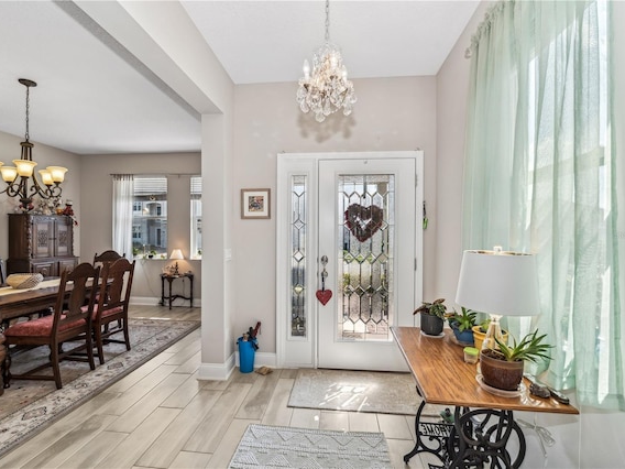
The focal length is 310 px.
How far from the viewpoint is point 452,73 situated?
8.56 feet

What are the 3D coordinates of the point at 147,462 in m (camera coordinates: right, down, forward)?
(-0.99, 1.38, 1.81)

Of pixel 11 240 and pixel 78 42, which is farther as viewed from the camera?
pixel 11 240

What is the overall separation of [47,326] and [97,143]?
371cm

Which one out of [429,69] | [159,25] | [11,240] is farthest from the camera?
[11,240]

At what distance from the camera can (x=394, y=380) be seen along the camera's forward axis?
2.93 m

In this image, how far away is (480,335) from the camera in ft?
5.40

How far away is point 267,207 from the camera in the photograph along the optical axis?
3.14 m

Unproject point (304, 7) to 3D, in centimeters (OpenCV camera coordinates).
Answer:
(-6, -156, 211)

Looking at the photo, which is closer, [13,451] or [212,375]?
[13,451]

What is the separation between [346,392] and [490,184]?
80.2 inches

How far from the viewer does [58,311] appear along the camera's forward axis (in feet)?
8.66

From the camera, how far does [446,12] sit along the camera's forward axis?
87.3 inches

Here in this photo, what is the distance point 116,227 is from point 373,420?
19.0 ft

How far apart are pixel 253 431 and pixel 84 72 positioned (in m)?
3.54

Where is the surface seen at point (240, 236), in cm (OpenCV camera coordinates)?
(-76, 2, 319)

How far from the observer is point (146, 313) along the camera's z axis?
529 centimetres

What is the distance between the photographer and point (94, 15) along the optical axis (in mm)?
1527

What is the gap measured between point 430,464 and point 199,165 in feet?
18.3

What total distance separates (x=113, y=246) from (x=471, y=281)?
648 cm

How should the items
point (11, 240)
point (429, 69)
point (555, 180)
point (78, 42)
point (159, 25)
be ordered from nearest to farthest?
point (555, 180), point (159, 25), point (78, 42), point (429, 69), point (11, 240)

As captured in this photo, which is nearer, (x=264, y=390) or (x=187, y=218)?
(x=264, y=390)

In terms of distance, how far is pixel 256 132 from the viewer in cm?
316
